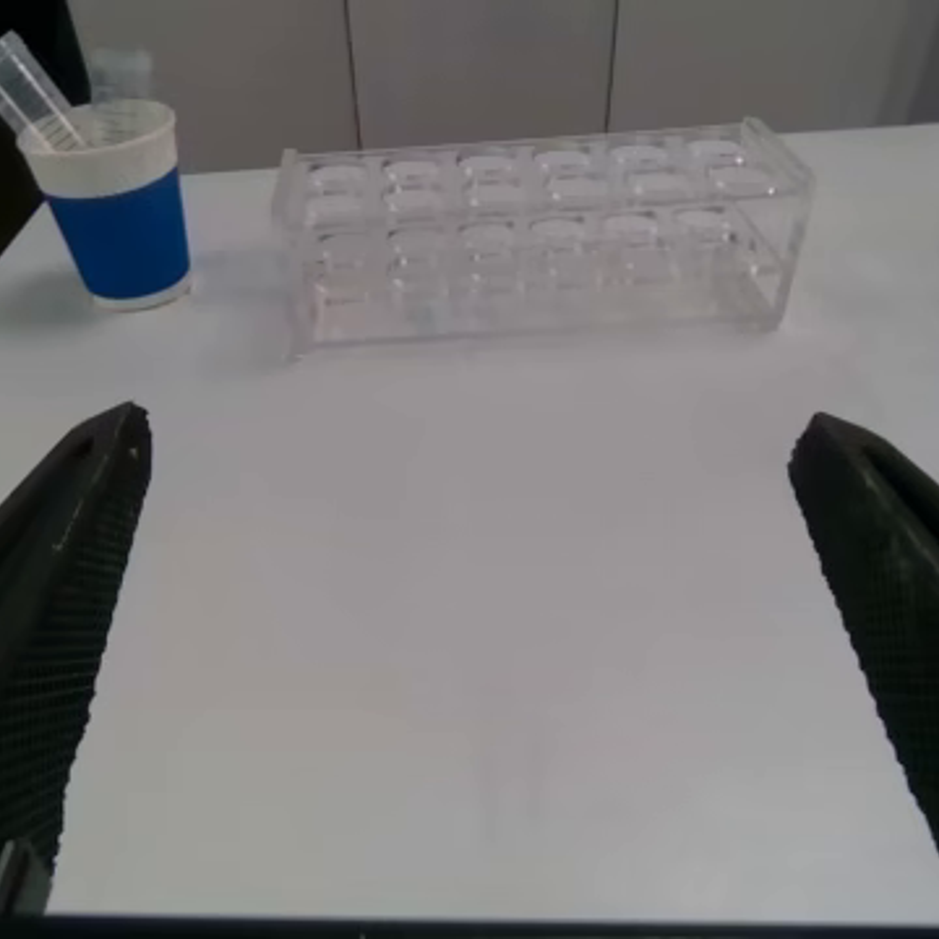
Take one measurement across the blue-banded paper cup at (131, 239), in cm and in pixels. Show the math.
Physical size ≈ 8.6 cm
Endpoints: (102, 147), (152, 304)
Size in the image = √((152 - 102)² + (304 - 147)²) = 165 px
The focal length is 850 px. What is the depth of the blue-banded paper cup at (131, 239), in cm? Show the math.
Distance = focal length · physical size / size in the image = 850 · 8.6 / 165 = 44.3 cm
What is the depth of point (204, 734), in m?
0.257
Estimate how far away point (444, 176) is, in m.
0.404
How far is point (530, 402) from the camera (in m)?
0.373
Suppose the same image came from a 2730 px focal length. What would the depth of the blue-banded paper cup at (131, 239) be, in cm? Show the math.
Distance = focal length · physical size / size in the image = 2730 · 8.6 / 165 = 142.3 cm
